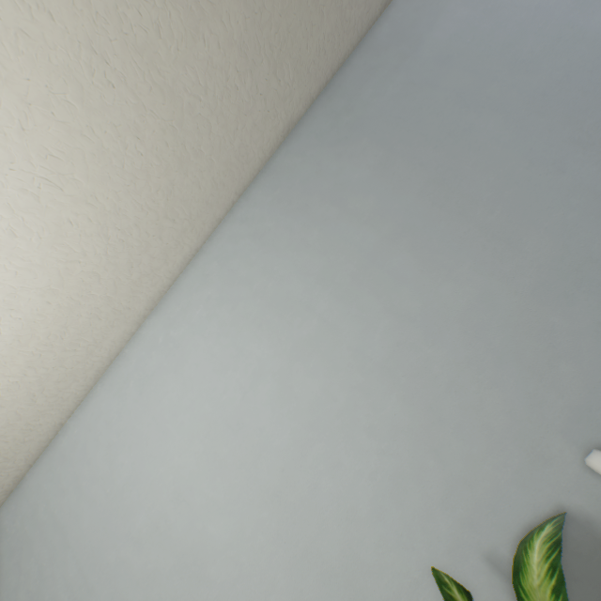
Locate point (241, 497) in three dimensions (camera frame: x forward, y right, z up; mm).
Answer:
(1265, -247, -828)

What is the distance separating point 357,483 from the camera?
1137 mm

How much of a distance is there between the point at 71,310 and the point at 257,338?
2.53 feet

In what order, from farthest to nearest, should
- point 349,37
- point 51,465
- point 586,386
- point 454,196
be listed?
point 51,465
point 349,37
point 454,196
point 586,386

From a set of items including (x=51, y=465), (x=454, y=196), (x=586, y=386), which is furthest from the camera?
(x=51, y=465)

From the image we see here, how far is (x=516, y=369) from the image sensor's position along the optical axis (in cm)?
104

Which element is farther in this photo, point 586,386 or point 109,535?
point 109,535

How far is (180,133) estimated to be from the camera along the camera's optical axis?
3.67ft

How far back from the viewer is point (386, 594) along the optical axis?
104 cm

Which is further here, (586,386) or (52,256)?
(52,256)

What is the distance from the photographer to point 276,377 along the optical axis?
4.30ft

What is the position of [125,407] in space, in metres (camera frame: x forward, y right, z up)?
(1.53, -0.89, -0.54)

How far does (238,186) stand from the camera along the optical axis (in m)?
1.49

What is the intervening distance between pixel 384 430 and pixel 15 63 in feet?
4.99

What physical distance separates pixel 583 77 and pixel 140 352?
2254 millimetres

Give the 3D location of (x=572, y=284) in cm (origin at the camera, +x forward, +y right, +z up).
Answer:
(104, 94, 6)

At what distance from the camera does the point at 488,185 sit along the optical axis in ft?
3.87

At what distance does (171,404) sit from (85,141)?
1.12 meters

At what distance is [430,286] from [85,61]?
1.29 m

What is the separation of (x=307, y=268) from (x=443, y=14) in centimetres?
131

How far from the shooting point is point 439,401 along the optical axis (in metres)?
1.10

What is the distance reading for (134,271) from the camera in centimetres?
135
